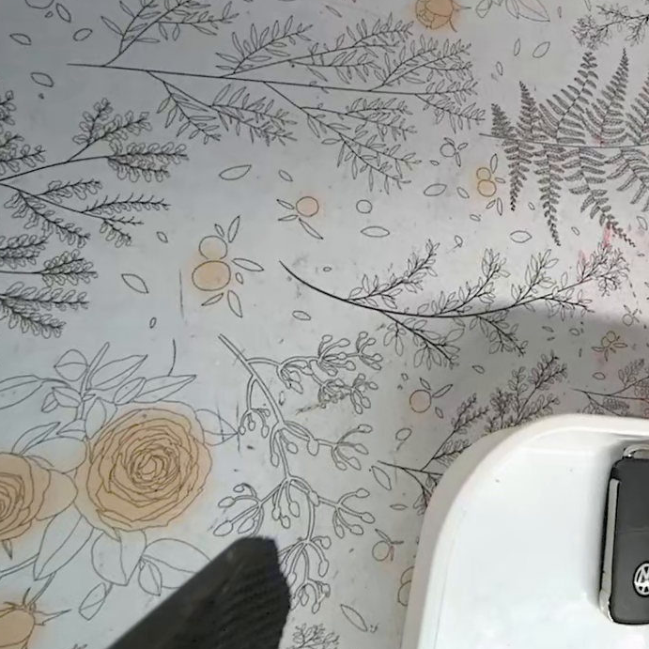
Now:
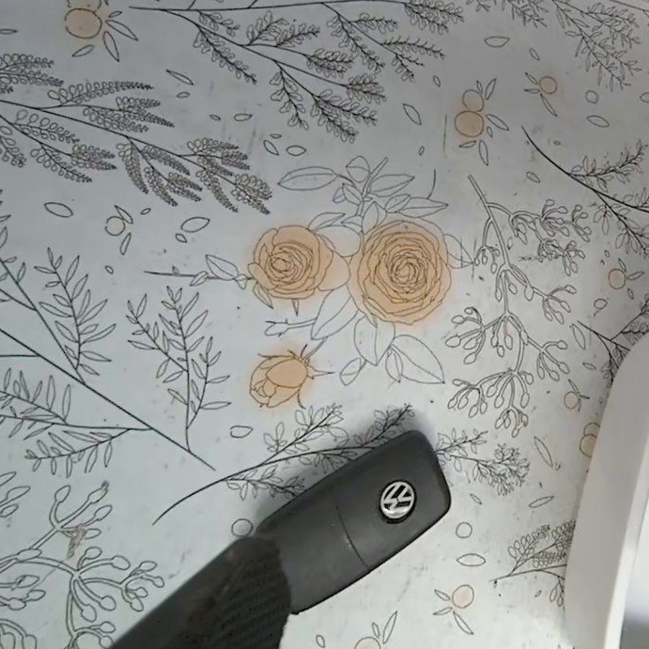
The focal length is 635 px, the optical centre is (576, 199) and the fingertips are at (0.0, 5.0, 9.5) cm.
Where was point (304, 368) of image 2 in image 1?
[30, 616]
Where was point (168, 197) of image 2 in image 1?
out of view
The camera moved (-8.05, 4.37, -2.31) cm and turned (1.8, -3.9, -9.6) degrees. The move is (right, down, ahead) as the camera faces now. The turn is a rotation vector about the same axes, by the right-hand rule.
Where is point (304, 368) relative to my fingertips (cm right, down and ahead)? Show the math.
In image 1: (30, 616)
Lens distortion: small
Corrected for the turn = (30, 616) rotated by (-1.8, 3.9, 9.6) degrees = (33, 530)
Parallax in x = 33 - 304 = -271 px
Pixels from centre = 33 - 576 = -543 px
Depth = (focal length * move right - pixels from centre * move ahead) / parallax = (635 * (-8.05) - (-543) * (-2.31)) / (-271) = (-5111.75 - 1254.33) / (-271) = -6366.08 / (-271) = 23.5 cm
Right of the camera: about -10.1 cm
Down from the camera: about 5.9 cm
Offset = (right, down, depth) - fingertips = (-10.1, 5.9, 23.5) - (0.0, 5.0, 9.5) = (-10.1, 0.9, 14.0) cm
If I closed now, would that point be between the fingertips? no
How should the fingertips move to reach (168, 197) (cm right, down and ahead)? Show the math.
In image 1: out of view, so can't triangulate
Depth by eye: about 22.6 cm
Right of the camera = (x - centre x) * depth / focal length = (168 - 576) * 22.6 / 635 = -14.5 cm
Down from the camera = (y - centre y) * depth / focal length = (197 - 199) * 22.6 / 635 = -0.1 cm
Offset = (right, down, depth) - fingertips = (-14.5, -0.1, 22.6) - (0.0, 5.0, 9.5) = (-14.5, -5.1, 13.1) cm
If I closed now, would that point be between the fingertips? no
